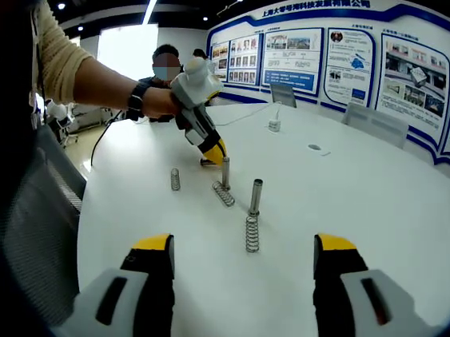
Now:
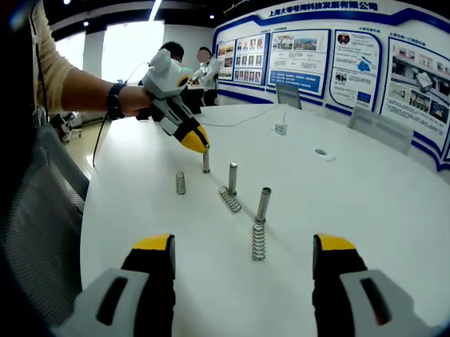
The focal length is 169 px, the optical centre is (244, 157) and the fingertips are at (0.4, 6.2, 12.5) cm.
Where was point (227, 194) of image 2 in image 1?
[221, 188]
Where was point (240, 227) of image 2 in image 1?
[234, 221]
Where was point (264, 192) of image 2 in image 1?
[256, 183]
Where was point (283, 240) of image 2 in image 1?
[277, 232]
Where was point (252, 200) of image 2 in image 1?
[245, 193]
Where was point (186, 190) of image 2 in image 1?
[180, 186]
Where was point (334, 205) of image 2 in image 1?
[329, 198]
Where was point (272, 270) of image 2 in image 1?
[266, 262]
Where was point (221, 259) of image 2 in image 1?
[215, 251]
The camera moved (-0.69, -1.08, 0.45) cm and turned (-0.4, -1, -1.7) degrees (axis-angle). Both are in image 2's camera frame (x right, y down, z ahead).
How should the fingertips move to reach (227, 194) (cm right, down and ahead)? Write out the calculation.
Match in image 1: (221, 188)
Lens distortion: small
Corrected for the turn = (221, 188) rotated by (0.4, 1, 1.7) degrees = (223, 186)
Shift in y = 186 − 194 = -8 px, too small to triangulate
Estimated depth ≈ 27.2 cm
Right of the camera ≈ -2.8 cm
Down from the camera ≈ 6.1 cm
From the fingertips = (right, down, depth) − fingertips = (-2.8, 6.1, 27.2) − (0.4, 6.2, 12.5) = (-3.2, -0.1, 14.7) cm
Between the fingers? no
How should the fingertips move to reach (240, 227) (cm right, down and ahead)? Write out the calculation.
Match in image 1: (234, 221)
Lens distortion: small
Corrected for the turn = (234, 221) rotated by (0.4, 1, 1.7) degrees = (235, 219)
Shift in y = 219 − 227 = -8 px, too small to triangulate
Estimated depth ≈ 21.5 cm
Right of the camera ≈ -0.4 cm
Down from the camera ≈ 9.5 cm
From the fingertips = (right, down, depth) − fingertips = (-0.4, 9.5, 21.5) − (0.4, 6.2, 12.5) = (-0.8, 3.3, 9.0) cm
Between the fingers? no
